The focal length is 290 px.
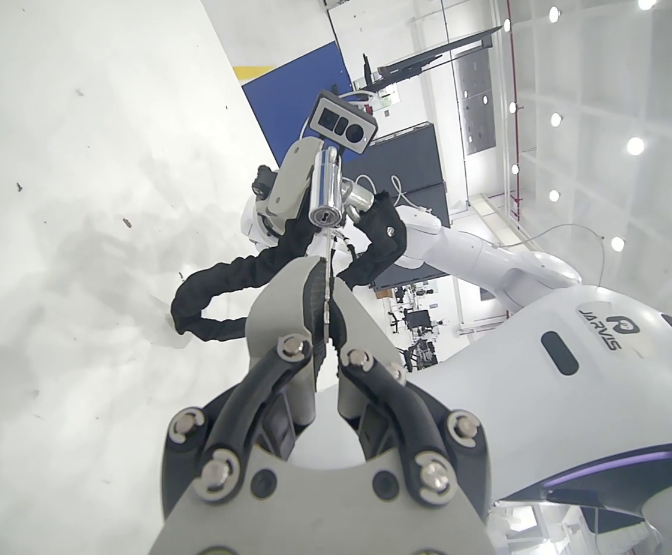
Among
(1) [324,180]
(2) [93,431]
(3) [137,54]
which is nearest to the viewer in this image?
(1) [324,180]

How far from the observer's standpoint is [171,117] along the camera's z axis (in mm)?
390

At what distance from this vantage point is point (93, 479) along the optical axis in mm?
191

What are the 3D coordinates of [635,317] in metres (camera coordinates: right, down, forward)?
(0.382, 0.051, 0.350)

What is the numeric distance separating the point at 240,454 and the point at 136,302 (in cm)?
27.0

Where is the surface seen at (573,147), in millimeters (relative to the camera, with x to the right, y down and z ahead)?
(3872, -2111, 4584)

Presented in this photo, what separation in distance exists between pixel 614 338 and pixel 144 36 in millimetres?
729

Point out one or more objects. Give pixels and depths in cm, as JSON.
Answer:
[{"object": "silver lock cylinder", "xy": [325, 191], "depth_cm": 16.3}]

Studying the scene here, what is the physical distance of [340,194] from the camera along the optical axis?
0.168m

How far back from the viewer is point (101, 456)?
201 millimetres

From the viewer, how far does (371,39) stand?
560.5 cm

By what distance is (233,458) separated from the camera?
59 mm

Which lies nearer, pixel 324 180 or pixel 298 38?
pixel 324 180

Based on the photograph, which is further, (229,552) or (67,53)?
(67,53)

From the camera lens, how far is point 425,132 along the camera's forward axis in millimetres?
3525

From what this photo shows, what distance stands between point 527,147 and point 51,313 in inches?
287.71

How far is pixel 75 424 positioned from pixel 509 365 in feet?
1.613

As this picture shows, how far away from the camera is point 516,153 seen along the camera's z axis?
5.965 meters
